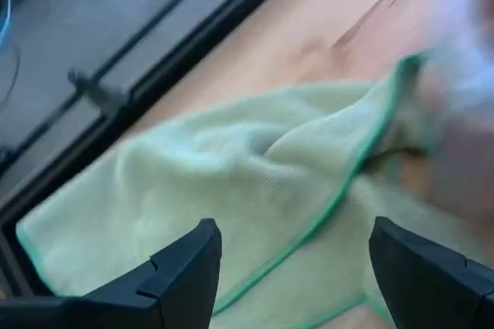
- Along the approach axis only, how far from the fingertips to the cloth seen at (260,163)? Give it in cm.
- About 12.8cm, forward only.
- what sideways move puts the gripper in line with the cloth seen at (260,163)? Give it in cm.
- My estimate is 1.4cm left.
